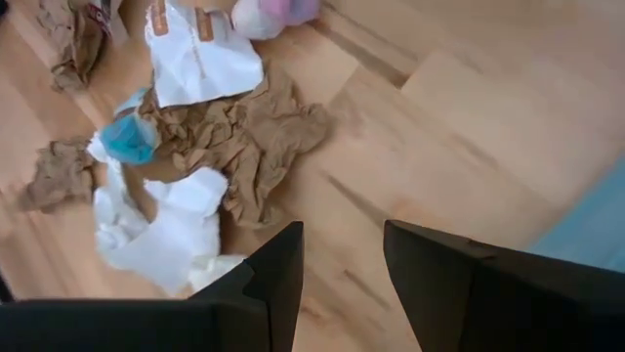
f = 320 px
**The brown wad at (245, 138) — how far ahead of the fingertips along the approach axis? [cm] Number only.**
11.7

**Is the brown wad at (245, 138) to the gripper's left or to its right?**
left

